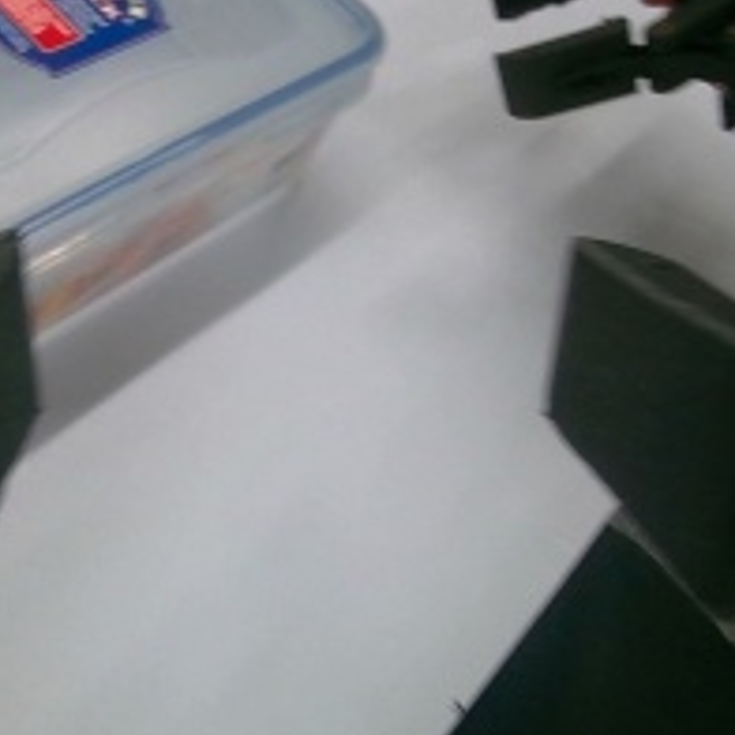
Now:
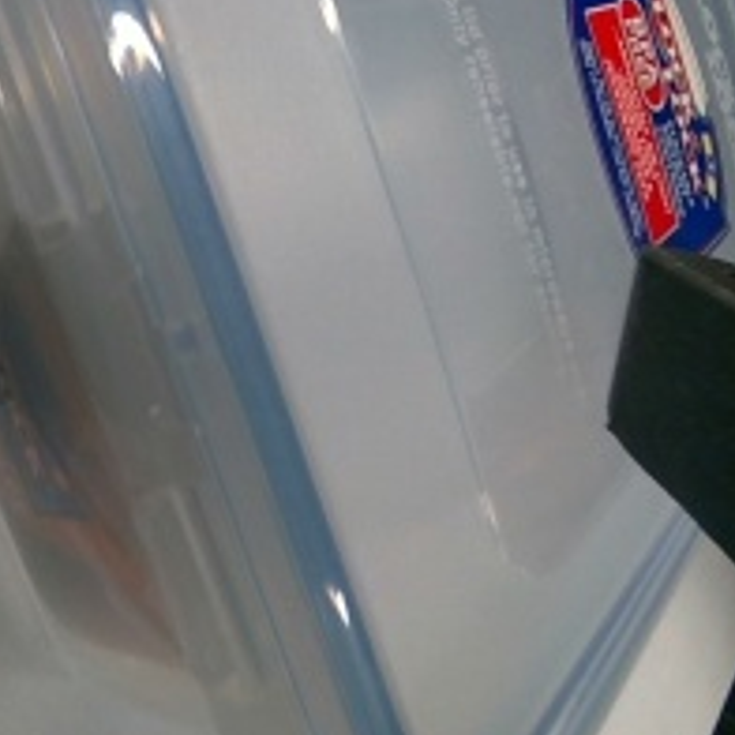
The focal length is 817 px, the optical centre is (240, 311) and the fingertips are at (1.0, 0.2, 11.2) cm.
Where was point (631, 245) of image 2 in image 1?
[15, 57]
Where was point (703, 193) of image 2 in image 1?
[123, 17]
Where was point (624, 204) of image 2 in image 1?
[5, 40]
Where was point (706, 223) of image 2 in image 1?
[130, 29]
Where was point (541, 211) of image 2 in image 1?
out of view
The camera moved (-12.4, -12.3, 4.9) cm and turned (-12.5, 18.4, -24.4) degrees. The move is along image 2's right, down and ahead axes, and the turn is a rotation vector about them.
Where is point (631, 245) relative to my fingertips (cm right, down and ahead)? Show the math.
Same point in image 1: (15, 57)
Lens distortion: small
Without the rotation = (15, 57) rotated by (12.5, -18.4, 24.4) degrees = (-134, -364)
Disparity in x = -134 - 631 = -765 px
Pixels from centre = -134 - 240 = -374 px
Depth = (focal length * move right - pixels from centre * move ahead) / disparity = (817 * (-12.4) - (-374) * 4.9) / (-765) = (-10130.8 - (-1832.6)) / (-765) = -8298.2 / (-765) = 10.8 cm
Right of the camera = (x - centre x) * depth / focal length = (631 - 240) * 10.8 / 817 = 5.2 cm
Down from the camera = (y - centre y) * depth / focal length = (245 - 311) * 10.8 / 817 = -0.9 cm
Offset = (right, down, depth) - fingertips = (5.2, -0.9, 10.8) - (1.0, 0.2, 11.2) = (4.2, -1.1, -0.4) cm
Between the fingers? maybe
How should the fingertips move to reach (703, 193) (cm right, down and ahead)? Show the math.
Same point in image 1: (123, 17)
Lens distortion: small
Without the rotation = (123, 17) rotated by (12.5, -18.4, 24.4) degrees = (18, -327)
Disparity in x = 18 - 703 = -685 px
Pixels from centre = 18 - 240 = -222 px
Depth = (focal length * move right - pixels from centre * move ahead) / disparity = (817 * (-12.4) - (-222) * 4.9) / (-685) = (-10130.8 - (-1087.8)) / (-685) = -9043 / (-685) = 13.2 cm
Right of the camera = (x - centre x) * depth / focal length = (703 - 240) * 13.2 / 817 = 7.5 cm
Down from the camera = (y - centre y) * depth / focal length = (193 - 311) * 13.2 / 817 = -1.9 cm
Offset = (right, down, depth) - fingertips = (7.5, -1.9, 13.2) - (1.0, 0.2, 11.2) = (6.5, -2.1, 2.0) cm
Between the fingers? no
